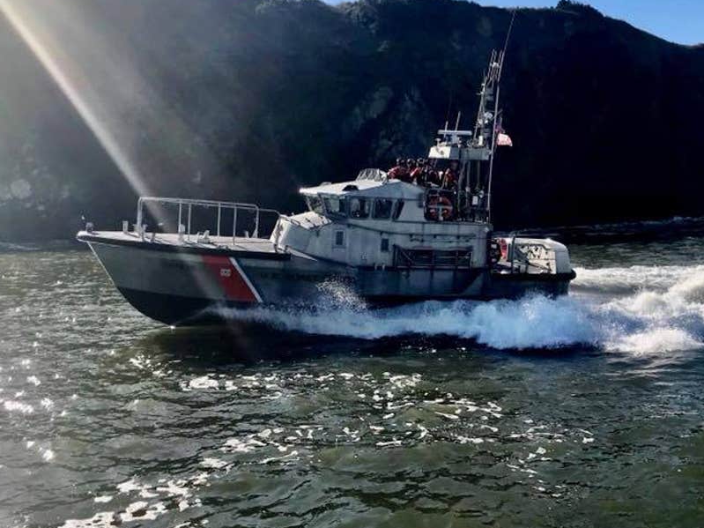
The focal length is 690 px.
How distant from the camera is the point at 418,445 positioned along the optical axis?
454 inches

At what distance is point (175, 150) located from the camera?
56006 mm

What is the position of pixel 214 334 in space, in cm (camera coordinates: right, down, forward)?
(-384, 199, 1988)

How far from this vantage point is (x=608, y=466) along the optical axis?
1045 centimetres

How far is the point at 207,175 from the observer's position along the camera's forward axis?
55.9m

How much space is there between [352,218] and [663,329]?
9501mm

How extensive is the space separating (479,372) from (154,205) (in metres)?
40.1

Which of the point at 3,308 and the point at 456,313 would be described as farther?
the point at 3,308

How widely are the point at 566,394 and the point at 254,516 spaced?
746 centimetres

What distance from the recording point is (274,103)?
6076cm

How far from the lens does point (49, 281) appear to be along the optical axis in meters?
30.2

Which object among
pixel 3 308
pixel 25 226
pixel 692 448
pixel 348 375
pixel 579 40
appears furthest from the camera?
pixel 579 40

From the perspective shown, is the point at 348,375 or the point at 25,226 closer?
the point at 348,375

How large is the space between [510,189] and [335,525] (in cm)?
5844

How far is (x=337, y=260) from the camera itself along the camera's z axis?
20.3m

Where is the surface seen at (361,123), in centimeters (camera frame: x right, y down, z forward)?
(91, -1238, 6070)

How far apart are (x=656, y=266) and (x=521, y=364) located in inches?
776

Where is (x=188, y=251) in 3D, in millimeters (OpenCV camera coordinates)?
(-4405, -340, 19263)

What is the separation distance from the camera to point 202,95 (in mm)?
59070

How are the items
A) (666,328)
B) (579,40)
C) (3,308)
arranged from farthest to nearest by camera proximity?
1. (579,40)
2. (3,308)
3. (666,328)

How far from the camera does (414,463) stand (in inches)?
428

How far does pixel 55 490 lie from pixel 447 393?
7376mm

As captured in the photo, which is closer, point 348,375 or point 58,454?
point 58,454
